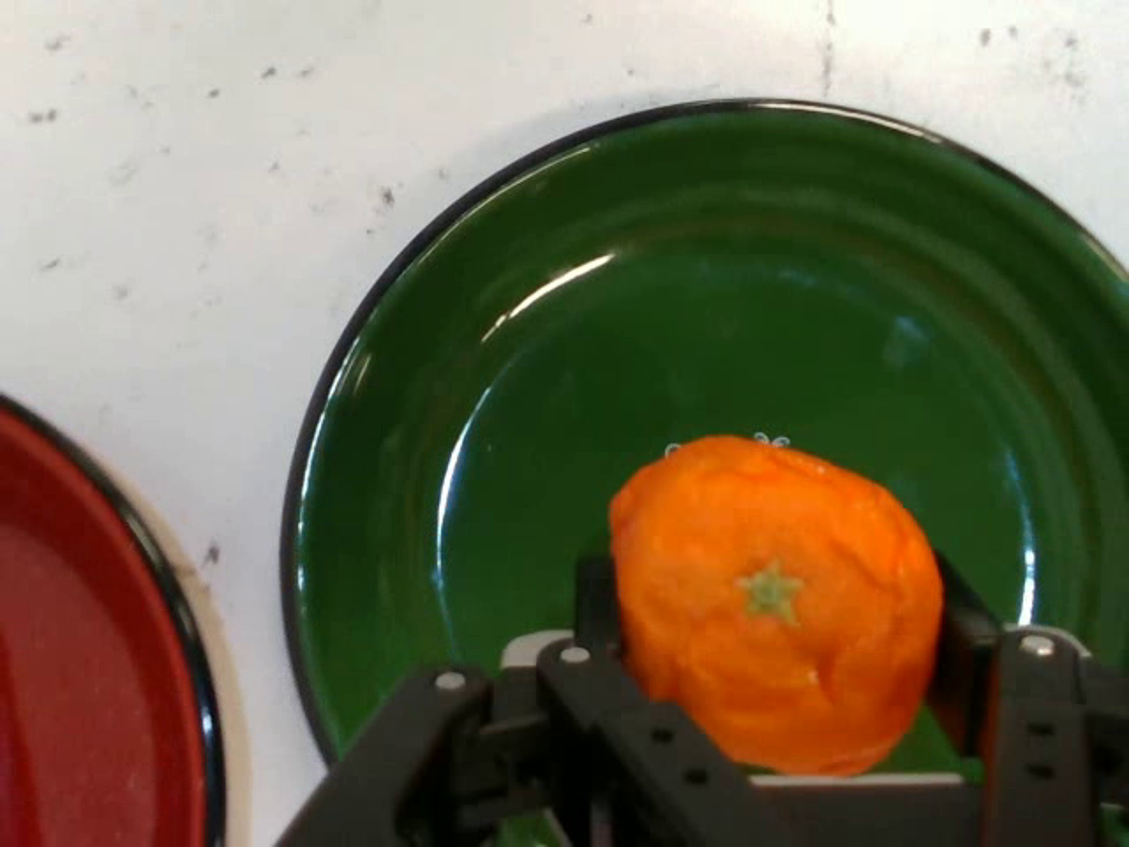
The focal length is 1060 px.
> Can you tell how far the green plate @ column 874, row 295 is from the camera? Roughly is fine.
Roughly 29 cm
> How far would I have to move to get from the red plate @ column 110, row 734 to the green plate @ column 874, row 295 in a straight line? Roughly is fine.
Roughly 24 cm
